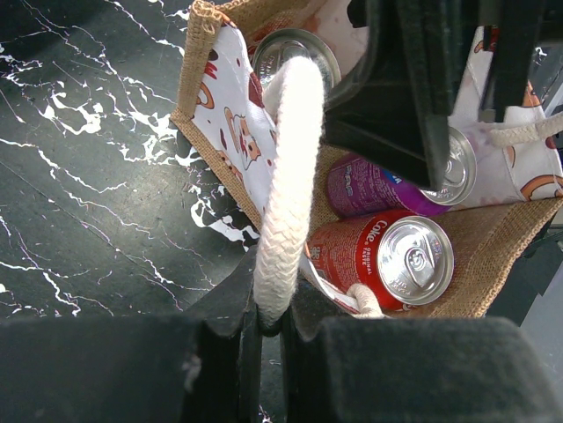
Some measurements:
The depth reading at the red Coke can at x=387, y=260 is twenty centimetres.
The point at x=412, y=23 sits nine centimetres from the camera.
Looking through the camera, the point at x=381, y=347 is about four centimetres away.
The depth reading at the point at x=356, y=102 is fourteen centimetres.
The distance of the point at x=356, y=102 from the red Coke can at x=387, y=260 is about ten centimetres.
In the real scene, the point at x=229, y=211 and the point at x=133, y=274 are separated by nine centimetres, point to point.
